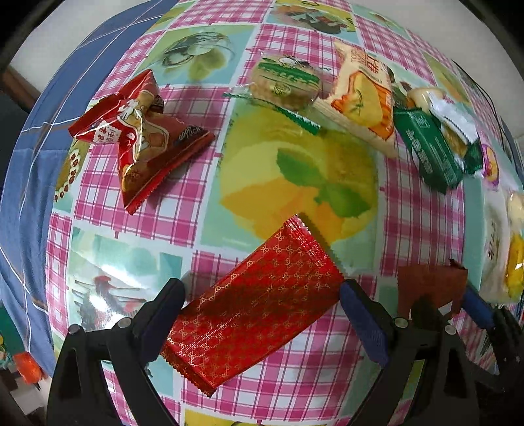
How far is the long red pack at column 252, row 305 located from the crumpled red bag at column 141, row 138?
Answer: 0.110 meters
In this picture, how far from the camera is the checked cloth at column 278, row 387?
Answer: 0.102 meters
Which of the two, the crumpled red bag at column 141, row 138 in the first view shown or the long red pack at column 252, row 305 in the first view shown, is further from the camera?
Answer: the long red pack
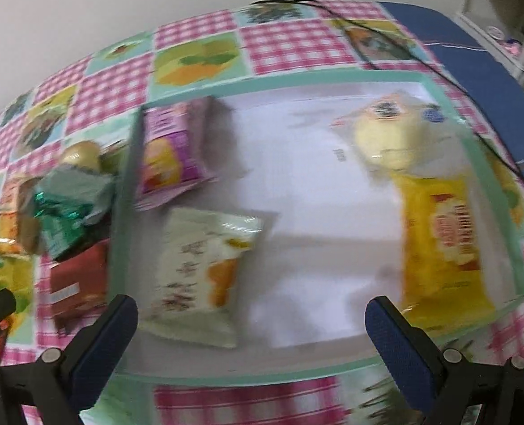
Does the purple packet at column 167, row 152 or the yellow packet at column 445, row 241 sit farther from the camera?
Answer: the purple packet
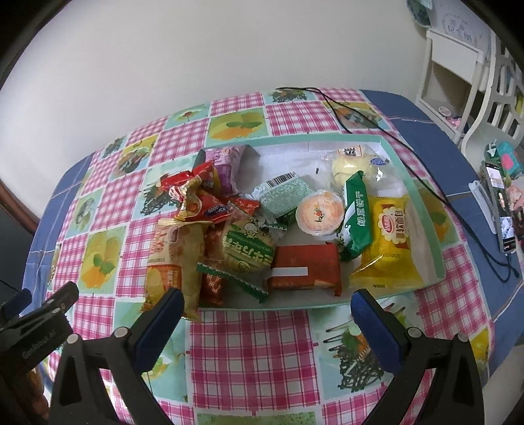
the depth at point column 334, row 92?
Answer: 0.379 meters
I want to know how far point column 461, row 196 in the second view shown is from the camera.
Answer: 0.139 meters
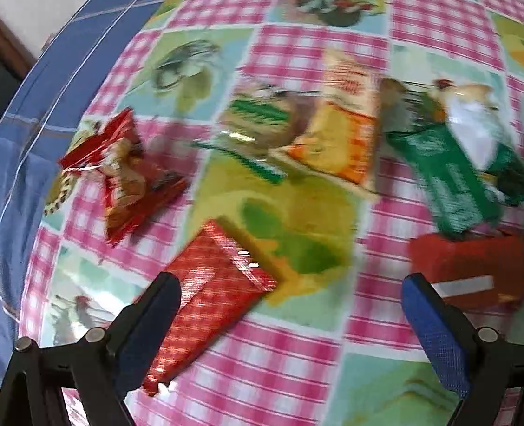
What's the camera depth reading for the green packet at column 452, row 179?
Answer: 0.137 meters
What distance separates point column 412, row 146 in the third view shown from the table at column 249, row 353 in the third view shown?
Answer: 0.409 meters
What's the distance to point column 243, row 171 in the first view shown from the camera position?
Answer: 0.121 meters
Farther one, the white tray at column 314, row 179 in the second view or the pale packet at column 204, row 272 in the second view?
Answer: the white tray
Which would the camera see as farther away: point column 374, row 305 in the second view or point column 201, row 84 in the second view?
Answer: point column 201, row 84 in the second view
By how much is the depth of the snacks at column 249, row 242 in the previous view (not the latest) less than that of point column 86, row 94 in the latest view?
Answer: 0.091 meters
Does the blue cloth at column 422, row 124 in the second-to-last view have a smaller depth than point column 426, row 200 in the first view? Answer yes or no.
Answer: no
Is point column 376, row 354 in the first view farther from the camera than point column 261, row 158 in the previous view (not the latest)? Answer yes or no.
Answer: no
